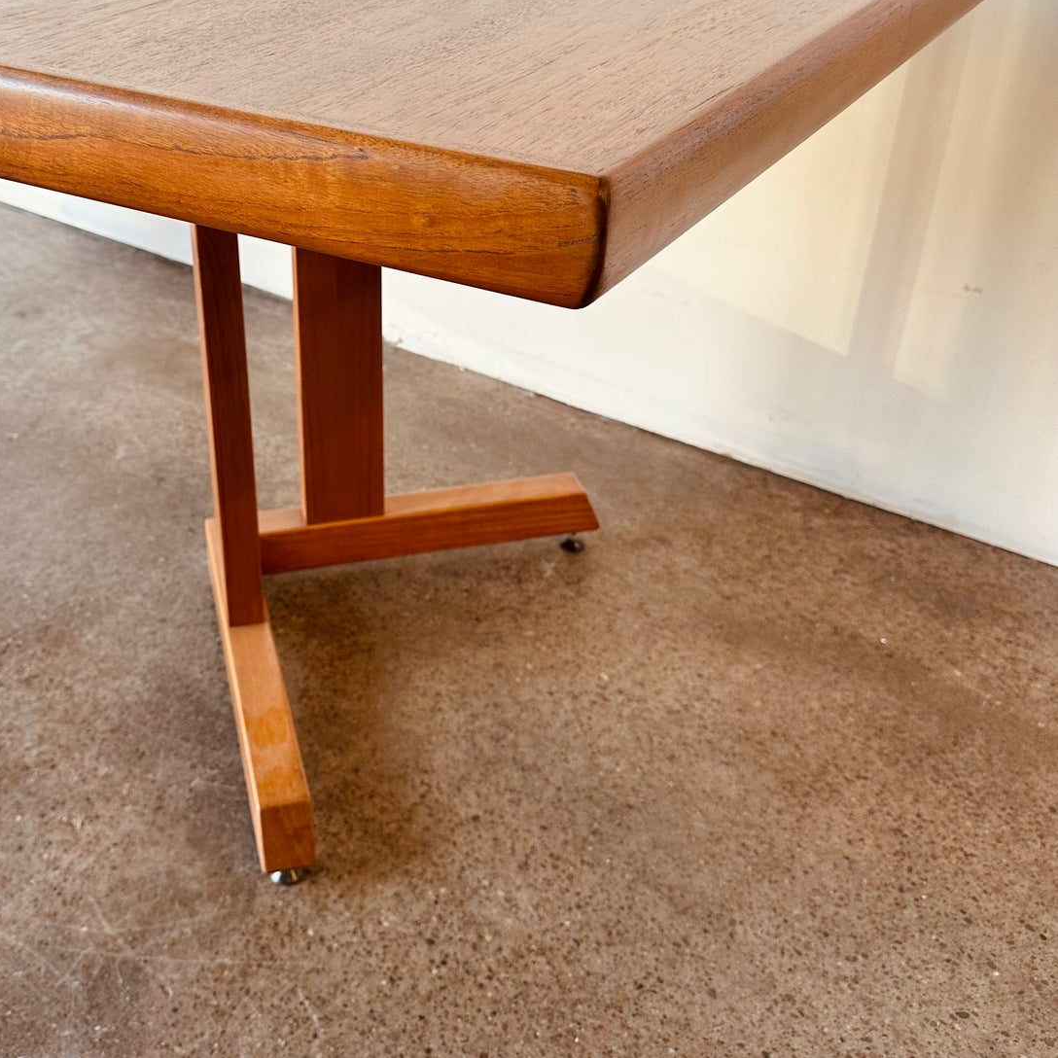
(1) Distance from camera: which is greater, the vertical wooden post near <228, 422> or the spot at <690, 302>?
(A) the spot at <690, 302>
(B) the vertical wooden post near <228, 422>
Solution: (A) the spot at <690, 302>
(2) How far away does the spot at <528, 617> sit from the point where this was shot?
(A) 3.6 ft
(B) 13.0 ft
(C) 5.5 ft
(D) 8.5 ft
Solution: (D) 8.5 ft
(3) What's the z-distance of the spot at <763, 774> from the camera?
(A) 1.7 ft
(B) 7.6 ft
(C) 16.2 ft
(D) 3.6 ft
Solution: (B) 7.6 ft
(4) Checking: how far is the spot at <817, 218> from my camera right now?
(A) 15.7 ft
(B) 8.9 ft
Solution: (B) 8.9 ft
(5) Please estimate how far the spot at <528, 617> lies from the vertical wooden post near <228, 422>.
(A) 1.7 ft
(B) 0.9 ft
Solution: (A) 1.7 ft
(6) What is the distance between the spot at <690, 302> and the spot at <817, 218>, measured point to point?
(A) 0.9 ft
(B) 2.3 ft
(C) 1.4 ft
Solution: (A) 0.9 ft
